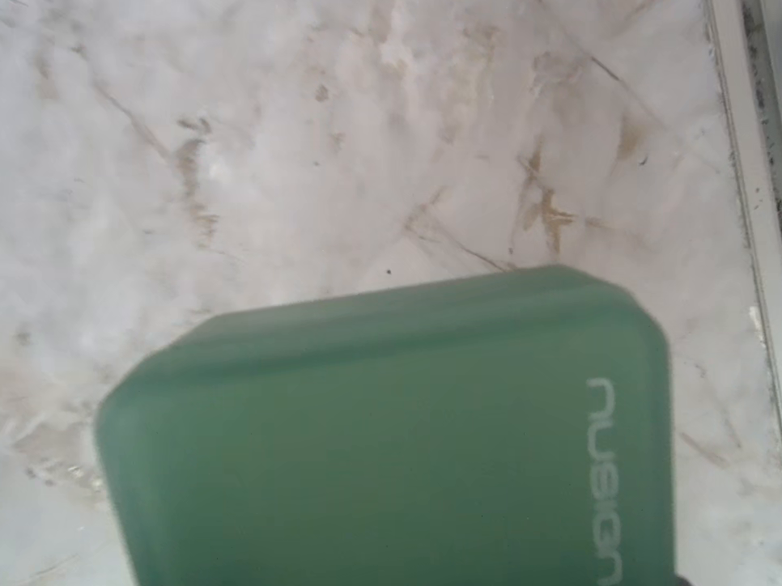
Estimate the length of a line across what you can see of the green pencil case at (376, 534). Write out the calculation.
Physical size ~ 6.9 cm
Edges: (125, 544), (674, 523)
Apparent size = sqrt((674 - 125)**2 + (544 - 523)**2) = 549 px
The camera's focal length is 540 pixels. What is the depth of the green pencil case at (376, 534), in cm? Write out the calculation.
Distance = focal length * physical size / apparent size = 540 * 6.9 / 549 = 6.8 cm
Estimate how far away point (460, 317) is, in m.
0.066
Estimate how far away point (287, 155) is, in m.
0.166
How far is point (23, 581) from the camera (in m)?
0.168
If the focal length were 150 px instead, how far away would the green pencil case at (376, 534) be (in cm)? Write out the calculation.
Distance = focal length * physical size / apparent size = 150 * 6.9 / 549 = 1.9 cm
